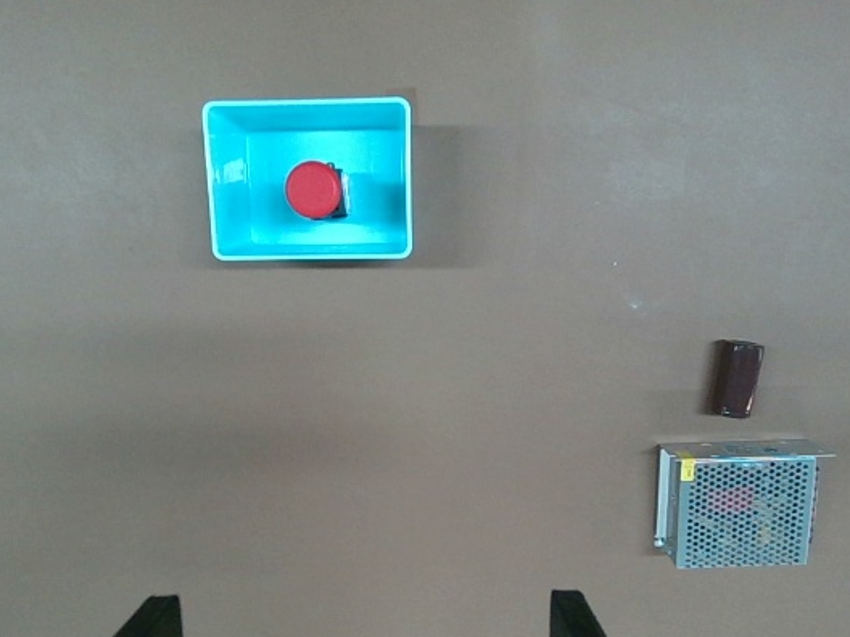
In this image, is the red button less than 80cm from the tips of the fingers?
Yes

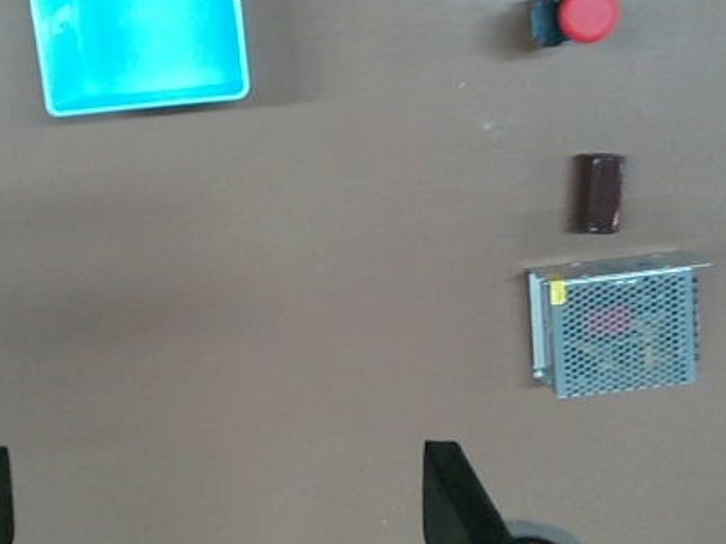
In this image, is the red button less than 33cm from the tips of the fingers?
No

